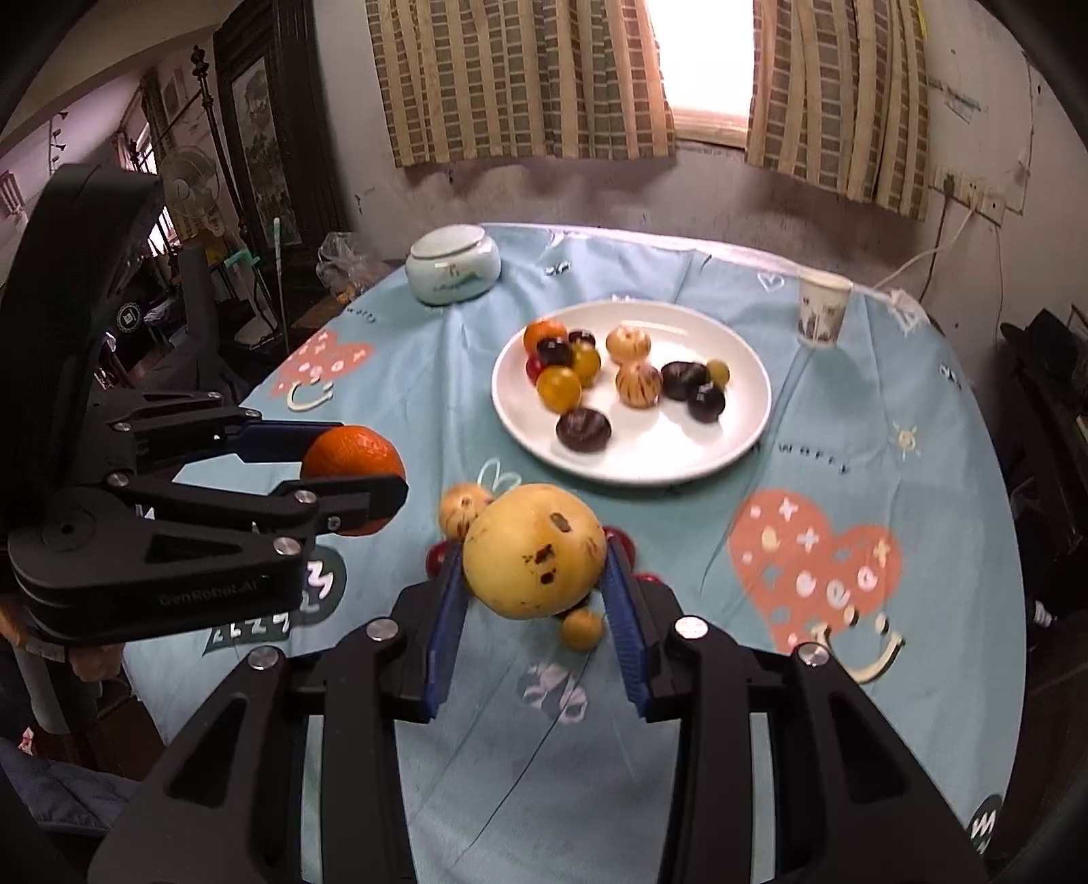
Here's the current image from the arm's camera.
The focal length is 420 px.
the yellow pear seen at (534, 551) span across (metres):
0.037
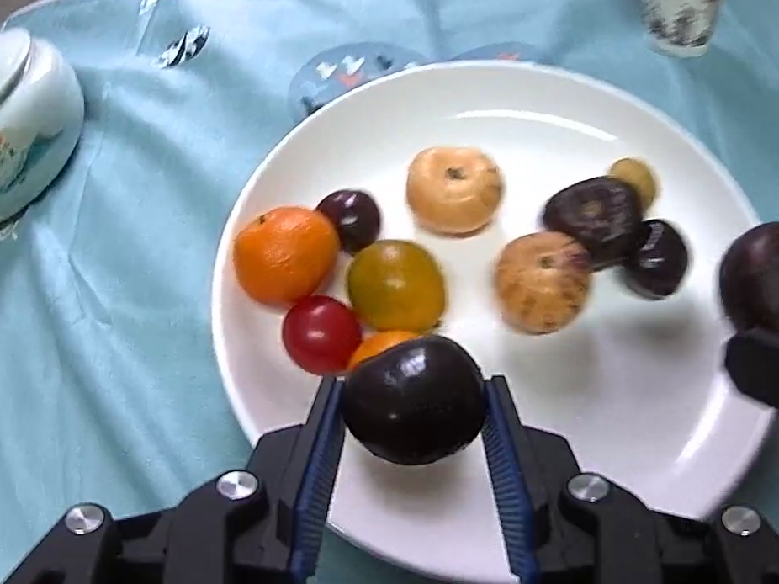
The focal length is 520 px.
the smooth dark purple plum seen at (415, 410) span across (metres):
0.032
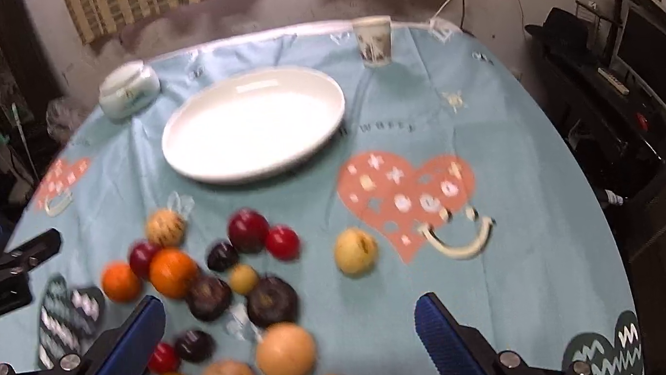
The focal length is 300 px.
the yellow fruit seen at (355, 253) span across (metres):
0.037
